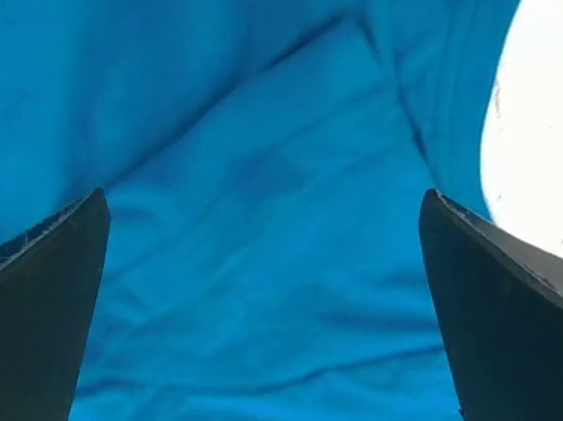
Going 5 cm along the direction the fingers point: short of the blue cloth at pixel 199,66 still? (Y/N)
=> Y
